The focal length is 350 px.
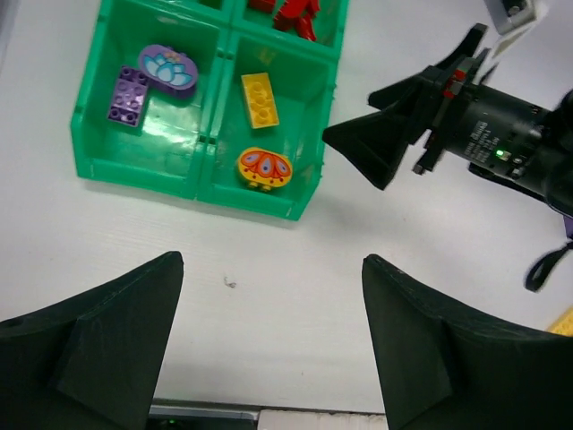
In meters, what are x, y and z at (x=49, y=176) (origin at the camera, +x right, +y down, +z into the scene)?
(-0.252, -0.048, 0.373)

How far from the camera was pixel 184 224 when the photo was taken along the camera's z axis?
0.407 m

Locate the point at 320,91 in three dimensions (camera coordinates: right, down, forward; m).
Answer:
(0.042, -0.142, 0.386)

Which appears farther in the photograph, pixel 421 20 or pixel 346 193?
pixel 421 20

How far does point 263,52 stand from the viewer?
36.9cm

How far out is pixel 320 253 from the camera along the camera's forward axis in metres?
0.447

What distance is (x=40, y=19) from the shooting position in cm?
37.7

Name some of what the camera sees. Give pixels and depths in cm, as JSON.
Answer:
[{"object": "purple brick", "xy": [128, 94], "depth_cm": 37.4}, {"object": "yellow brick", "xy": [260, 99], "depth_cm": 40.7}]

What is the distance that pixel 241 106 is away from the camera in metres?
0.424

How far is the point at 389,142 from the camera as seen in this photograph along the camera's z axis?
0.891 ft

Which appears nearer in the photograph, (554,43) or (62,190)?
(62,190)

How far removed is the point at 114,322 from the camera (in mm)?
91

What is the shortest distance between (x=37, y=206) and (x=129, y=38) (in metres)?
0.203

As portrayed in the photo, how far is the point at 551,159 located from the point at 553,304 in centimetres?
42.3

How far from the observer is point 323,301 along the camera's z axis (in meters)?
0.445

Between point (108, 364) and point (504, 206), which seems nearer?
point (108, 364)

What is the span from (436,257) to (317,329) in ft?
0.649

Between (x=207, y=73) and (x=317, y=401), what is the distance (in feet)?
1.384
